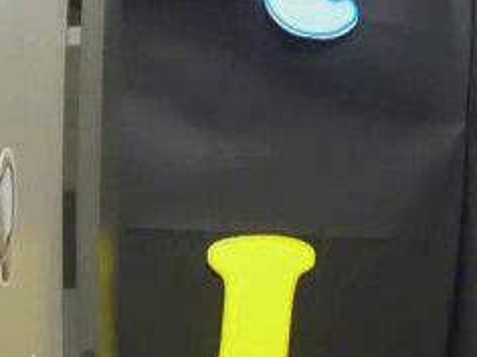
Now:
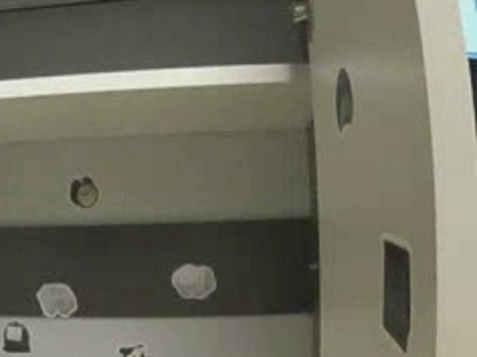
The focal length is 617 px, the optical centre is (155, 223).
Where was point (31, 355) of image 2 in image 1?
out of view
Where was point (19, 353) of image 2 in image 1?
out of view
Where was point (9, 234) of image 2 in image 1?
out of view
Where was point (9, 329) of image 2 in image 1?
out of view
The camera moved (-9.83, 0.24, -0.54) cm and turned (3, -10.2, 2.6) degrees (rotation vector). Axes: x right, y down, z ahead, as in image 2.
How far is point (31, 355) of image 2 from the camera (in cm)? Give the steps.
In image 1: out of view, so can't triangulate
Depth ≈ 61.6 cm
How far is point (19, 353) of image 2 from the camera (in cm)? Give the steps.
In image 1: out of view, so can't triangulate
Depth ≈ 61.6 cm
